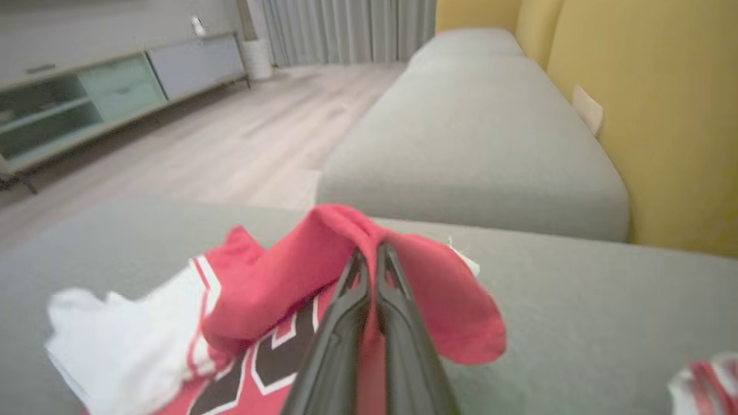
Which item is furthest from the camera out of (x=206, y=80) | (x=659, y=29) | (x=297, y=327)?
(x=206, y=80)

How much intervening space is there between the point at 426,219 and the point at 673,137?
382 mm

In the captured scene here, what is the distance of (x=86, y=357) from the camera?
7.82 inches

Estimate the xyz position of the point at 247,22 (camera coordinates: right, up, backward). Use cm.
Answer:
(-122.8, 209.6, -279.1)

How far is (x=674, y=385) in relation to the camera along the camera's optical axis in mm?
148

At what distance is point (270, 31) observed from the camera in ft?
11.157

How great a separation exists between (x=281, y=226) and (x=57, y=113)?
2.146 m

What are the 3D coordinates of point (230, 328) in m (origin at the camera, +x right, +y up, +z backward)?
(-0.069, -0.049, -0.140)

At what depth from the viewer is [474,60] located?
45.01 inches

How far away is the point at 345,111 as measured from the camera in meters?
1.941

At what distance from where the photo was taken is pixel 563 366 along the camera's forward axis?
7.64 inches

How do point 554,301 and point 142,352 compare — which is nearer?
point 142,352

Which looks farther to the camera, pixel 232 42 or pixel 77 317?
pixel 232 42

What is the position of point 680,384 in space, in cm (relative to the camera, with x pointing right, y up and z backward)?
(17.2, -8.5, -14.6)

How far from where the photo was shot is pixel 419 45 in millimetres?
3105

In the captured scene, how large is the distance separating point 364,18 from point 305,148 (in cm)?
247.6

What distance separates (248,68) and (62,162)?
1788mm

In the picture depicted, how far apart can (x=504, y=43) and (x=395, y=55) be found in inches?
80.10

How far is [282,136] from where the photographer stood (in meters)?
1.670

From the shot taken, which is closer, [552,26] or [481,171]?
[481,171]

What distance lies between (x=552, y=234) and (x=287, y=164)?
3.877 feet

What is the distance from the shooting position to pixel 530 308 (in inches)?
9.24

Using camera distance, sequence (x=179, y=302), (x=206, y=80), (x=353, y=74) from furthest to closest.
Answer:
(x=353, y=74)
(x=206, y=80)
(x=179, y=302)
